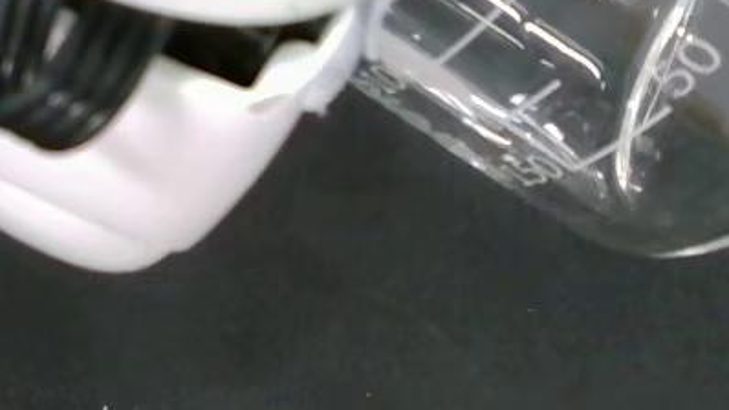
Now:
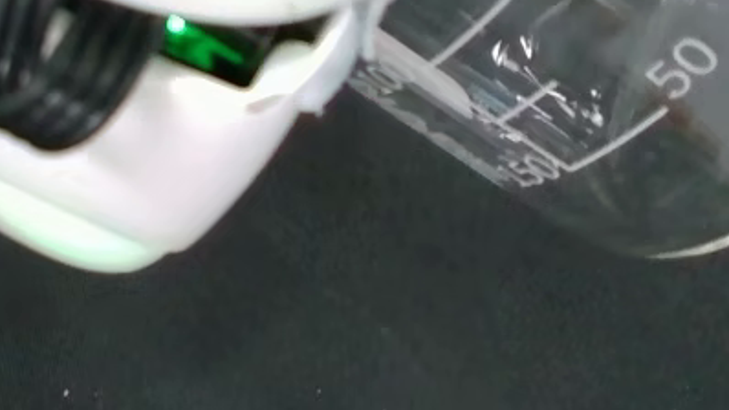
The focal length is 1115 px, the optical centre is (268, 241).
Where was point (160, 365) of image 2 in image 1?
[201, 375]
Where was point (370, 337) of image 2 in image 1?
[418, 336]
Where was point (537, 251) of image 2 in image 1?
[589, 238]
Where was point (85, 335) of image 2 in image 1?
[122, 350]
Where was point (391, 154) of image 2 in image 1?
[426, 149]
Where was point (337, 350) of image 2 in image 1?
[384, 351]
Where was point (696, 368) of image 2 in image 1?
out of view
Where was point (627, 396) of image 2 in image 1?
[698, 383]
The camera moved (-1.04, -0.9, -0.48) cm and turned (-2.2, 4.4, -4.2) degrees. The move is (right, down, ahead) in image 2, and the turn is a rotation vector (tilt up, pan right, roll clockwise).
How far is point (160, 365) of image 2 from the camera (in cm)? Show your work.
In image 1: (201, 375)
Lens distortion: small
Corrected for the turn = (201, 375) rotated by (2.2, -4.4, 4.2) degrees = (107, 324)
Shift in x = 107 - 160 = -53 px
Pixels from centre = 107 - 268 = -161 px
Depth = (focal length * move right - pixels from centre * move ahead) / shift = (1115 * (-1.04) - (-161) * (-0.48)) / (-53) = (-1159.6 - 77.28) / (-53) = -1236.88 / (-53) = 23.3 cm
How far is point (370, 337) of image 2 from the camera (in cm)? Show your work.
In image 1: (418, 336)
Lens distortion: small
Corrected for the turn = (418, 336) rotated by (2.2, -4.4, 4.2) degrees = (326, 300)
Shift in x = 326 - 370 = -44 px
Pixels from centre = 326 - 268 = 58 px
Depth = (focal length * move right - pixels from centre * move ahead) / shift = (1115 * (-1.04) - 58 * (-0.48)) / (-44) = (-1159.6 - (-27.84)) / (-44) = -1131.76 / (-44) = 25.7 cm
